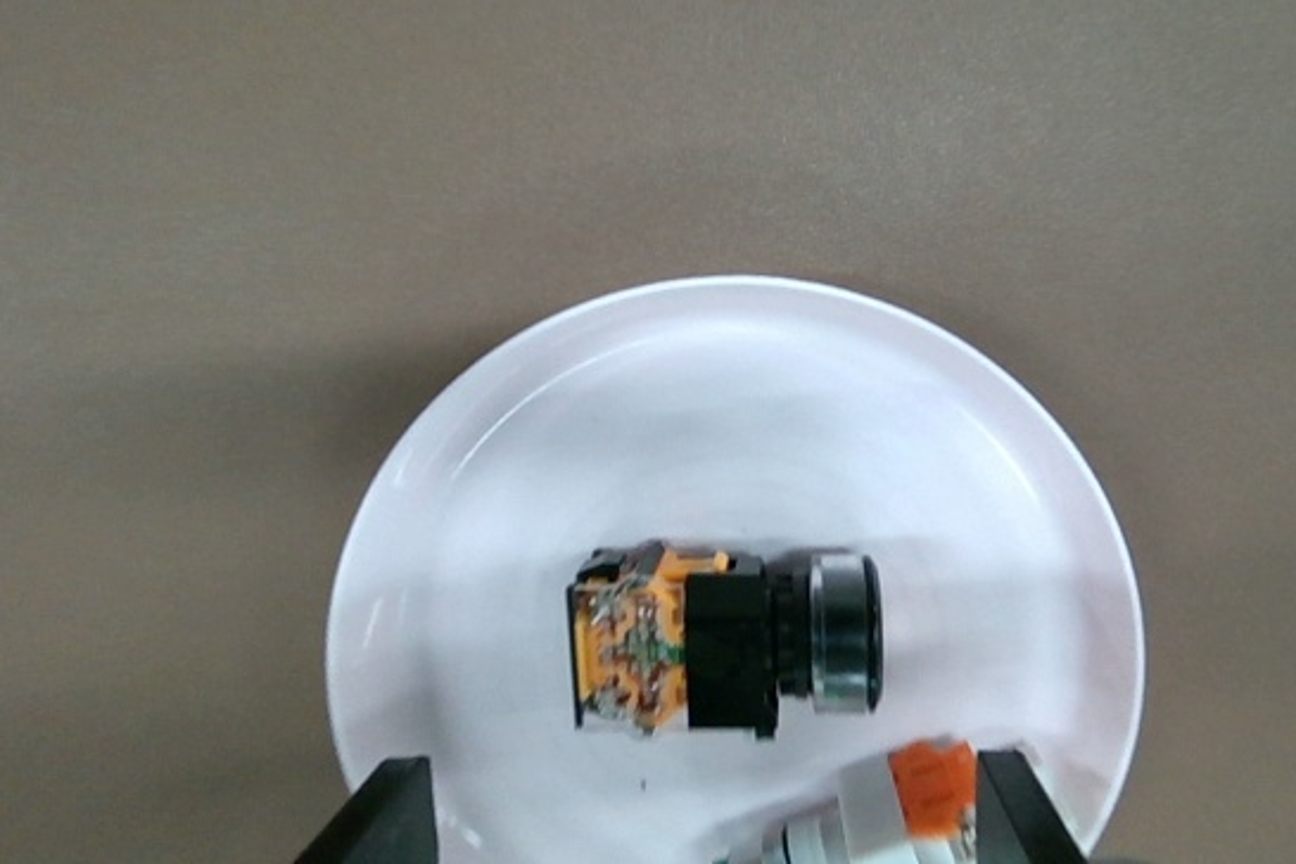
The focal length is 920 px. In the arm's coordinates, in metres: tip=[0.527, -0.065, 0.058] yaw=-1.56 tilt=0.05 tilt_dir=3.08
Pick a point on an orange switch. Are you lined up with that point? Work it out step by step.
Orange switch: pixel (725, 642)
Where the gripper would land: (712, 690)
Error right in the image ≈ 0.003 m
Error up in the image ≈ 0.011 m
Image right, in the arm's axes = (cos(yaw), sin(yaw)) = (cos(-1.56), sin(-1.56)) = (0.011, -1.000)
Image up, in the arm's axes = (-sin(yaw), cos(yaw)) = (1.000, 0.011)
Move = error right × image right + error up × image up = 0.003 × (0.011, -1.000) + 0.011 × (1.000, 0.011) = (0.011, -0.003) m
Target = tip + move = (0.527, -0.065) + (0.011, -0.003) = (0.538, -0.068) m
Distance to move = √(0.011² + (-0.003)²) = 0.011 m
Lined up (within 0.02 m)? 0.011 < 0.02, so yes
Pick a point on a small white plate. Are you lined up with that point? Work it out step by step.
Small white plate: pixel (998, 459)
Where the gripper would land: (712, 690)
Error right in the image ≈ 0.065 m
Error up in the image ≈ 0.045 m
Image right, in the arm's axes = (cos(yaw), sin(yaw)) = (cos(-1.56), sin(-1.56)) = (0.011, -1.000)
Image up, in the arm's axes = (-sin(yaw), cos(yaw)) = (1.000, 0.011)
Move = error right × image right + error up × image up = 0.065 × (0.011, -1.000) + 0.045 × (1.000, 0.011) = (0.046, -0.065) m
Target = tip + move = (0.527, -0.065) + (0.046, -0.065) = (0.573, -0.130) m
Distance to move = √(0.046² + (-0.065)²) = 0.080 m
Lined up (within 0.02 m)? 0.080 ≥ 0.02, so no
